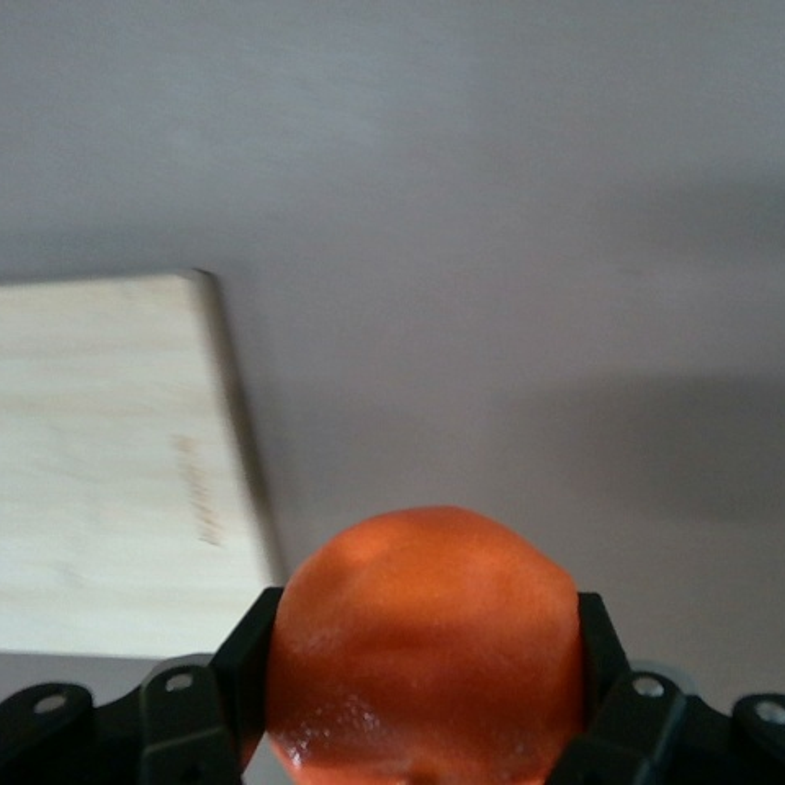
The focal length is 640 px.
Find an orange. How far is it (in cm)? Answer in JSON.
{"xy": [427, 645], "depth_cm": 11.4}
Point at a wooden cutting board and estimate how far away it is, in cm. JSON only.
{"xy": [103, 530], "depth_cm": 36.8}
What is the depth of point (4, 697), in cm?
45.0
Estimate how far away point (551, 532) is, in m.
0.34
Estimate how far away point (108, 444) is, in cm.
34.4
